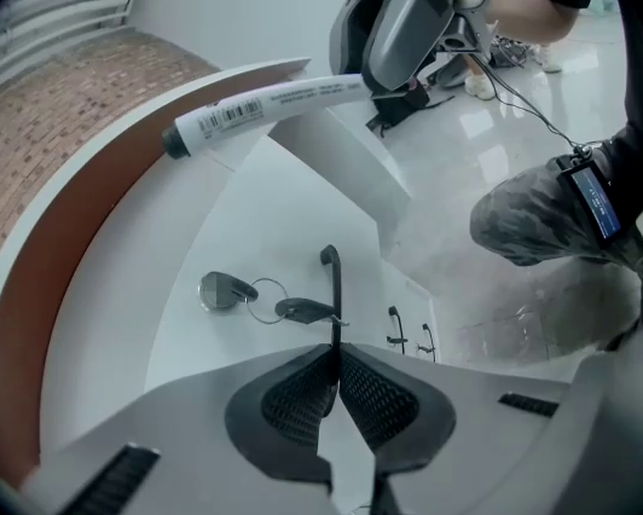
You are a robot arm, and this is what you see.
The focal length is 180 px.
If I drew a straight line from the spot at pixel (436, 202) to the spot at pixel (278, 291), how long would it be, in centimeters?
80.2 cm.
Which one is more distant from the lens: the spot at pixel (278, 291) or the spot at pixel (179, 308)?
The spot at pixel (278, 291).
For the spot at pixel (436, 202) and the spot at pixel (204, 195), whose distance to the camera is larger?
The spot at pixel (436, 202).
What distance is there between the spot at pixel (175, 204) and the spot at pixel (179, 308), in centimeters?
9.3 cm.
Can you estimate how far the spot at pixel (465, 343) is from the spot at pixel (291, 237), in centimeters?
60.0 cm.
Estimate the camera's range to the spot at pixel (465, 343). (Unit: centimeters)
43.4 cm.
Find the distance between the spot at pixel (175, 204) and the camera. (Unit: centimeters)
14.1 cm.
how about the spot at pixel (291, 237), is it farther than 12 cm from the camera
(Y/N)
Y.
